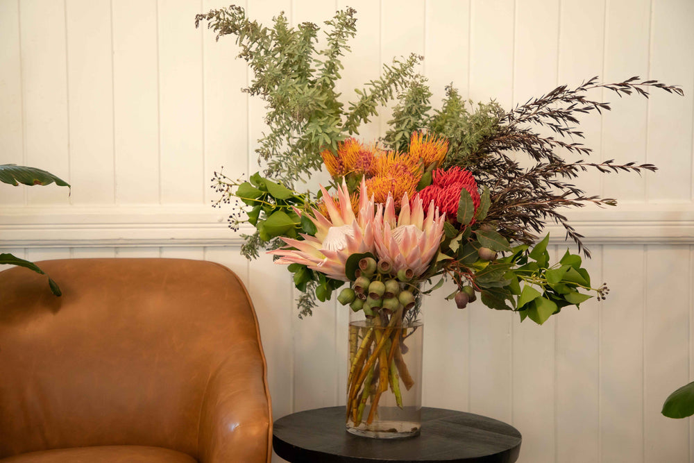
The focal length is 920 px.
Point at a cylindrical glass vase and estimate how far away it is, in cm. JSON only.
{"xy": [384, 375], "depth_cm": 163.5}
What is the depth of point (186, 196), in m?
2.125
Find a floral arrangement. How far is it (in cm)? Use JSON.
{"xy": [407, 190], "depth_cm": 160.0}
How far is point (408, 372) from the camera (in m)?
1.654
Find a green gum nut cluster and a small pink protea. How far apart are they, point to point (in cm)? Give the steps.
Green gum nut cluster: at (378, 289), depth ~ 153.1 cm
Small pink protea: at (333, 235), depth ~ 156.0 cm
Offset across the image ~ 11.7 cm
Depth offset = 156.0 - 153.1 = 2.9 cm
Distance = sqrt(offset across the image**2 + depth offset**2) = sqrt(11.7**2 + 2.9**2) = 12.1 cm
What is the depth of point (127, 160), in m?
2.122
